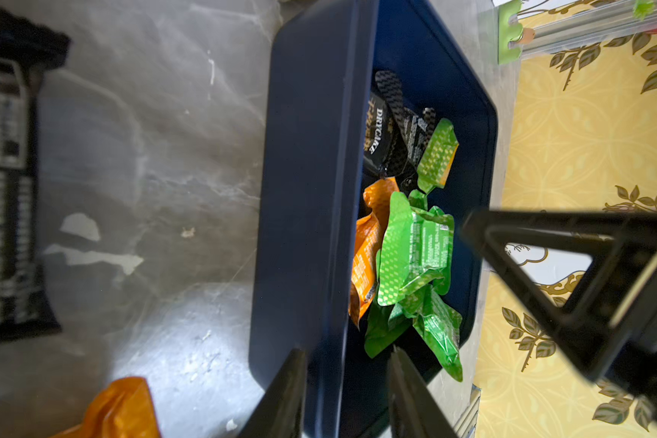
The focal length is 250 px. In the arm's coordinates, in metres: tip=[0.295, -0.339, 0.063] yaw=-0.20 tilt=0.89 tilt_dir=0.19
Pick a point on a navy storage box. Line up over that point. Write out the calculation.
Navy storage box: pixel (345, 38)
Going straight down, the gripper lands at: (343, 364)
Gap right in the image ≈ 0.009 m
Gap up in the image ≈ 0.109 m
Image right, in the arm's axes = (cos(yaw), sin(yaw)) = (cos(-0.20), sin(-0.20)) = (0.980, -0.199)
Image up, in the arm's axes = (-sin(yaw), cos(yaw)) = (0.199, 0.980)
Move = gap right × image right + gap up × image up = 0.009 × (0.980, -0.199) + 0.109 × (0.199, 0.980) = (0.031, 0.105) m
New position = tip + move = (0.295, -0.339) + (0.031, 0.105) = (0.326, -0.234) m
Length of the move = √(0.031² + 0.105²) = 0.109 m
Lined up to begin with (within 0.02 m)? 0.109 ≥ 0.02, so no
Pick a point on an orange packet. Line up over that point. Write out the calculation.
Orange packet: pixel (377, 193)
Going straight down, the gripper lands at: (343, 364)
Gap right in the image ≈ 0.083 m
Gap up in the image ≈ 0.054 m
Image right, in the arm's axes = (cos(yaw), sin(yaw)) = (cos(-0.20), sin(-0.20)) = (0.980, -0.199)
Image up, in the arm's axes = (-sin(yaw), cos(yaw)) = (0.199, 0.980)
Move = gap right × image right + gap up × image up = 0.083 × (0.980, -0.199) + 0.054 × (0.199, 0.980) = (0.092, 0.036) m
New position = tip + move = (0.295, -0.339) + (0.092, 0.036) = (0.387, -0.303) m
Length of the move = √(0.092² + 0.036²) = 0.099 m
Lined up to begin with (within 0.02 m)? 0.099 ≥ 0.02, so no
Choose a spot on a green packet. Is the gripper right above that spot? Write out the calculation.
Green packet: pixel (418, 235)
Going straight down, the gripper lands at: (343, 364)
Gap right in the image ≈ 0.099 m
Gap up in the image ≈ 0.026 m
Image right, in the arm's axes = (cos(yaw), sin(yaw)) = (cos(-0.20), sin(-0.20)) = (0.980, -0.199)
Image up, in the arm's axes = (-sin(yaw), cos(yaw)) = (0.199, 0.980)
Move = gap right × image right + gap up × image up = 0.099 × (0.980, -0.199) + 0.026 × (0.199, 0.980) = (0.102, 0.006) m
New position = tip + move = (0.295, -0.339) + (0.102, 0.006) = (0.397, -0.333) m
Length of the move = √(0.102² + 0.006²) = 0.102 m
Lined up (within 0.02 m)? 0.102 ≥ 0.02, so no
